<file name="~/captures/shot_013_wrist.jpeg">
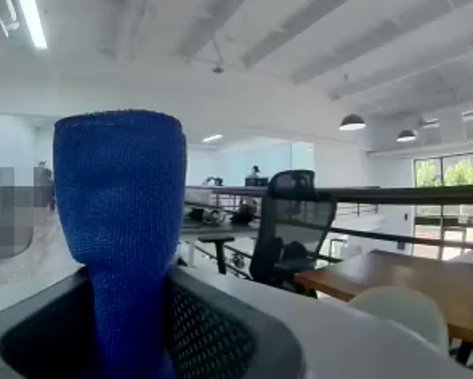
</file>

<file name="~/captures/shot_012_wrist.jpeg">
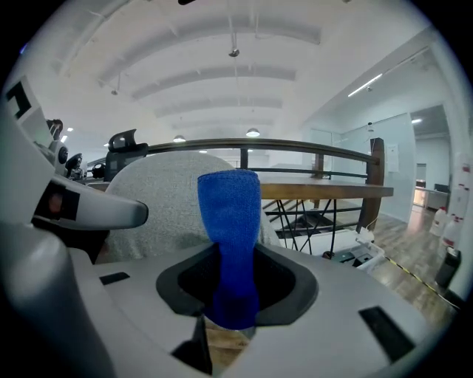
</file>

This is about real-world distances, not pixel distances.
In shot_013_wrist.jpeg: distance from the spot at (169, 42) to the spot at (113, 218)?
About 4.49 meters.
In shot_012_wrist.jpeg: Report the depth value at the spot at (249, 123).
About 4.71 meters from the camera.
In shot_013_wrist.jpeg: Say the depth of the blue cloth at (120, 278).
Looks like 0.09 meters.
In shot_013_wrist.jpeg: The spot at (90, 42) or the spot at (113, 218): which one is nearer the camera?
That would be the spot at (113, 218).
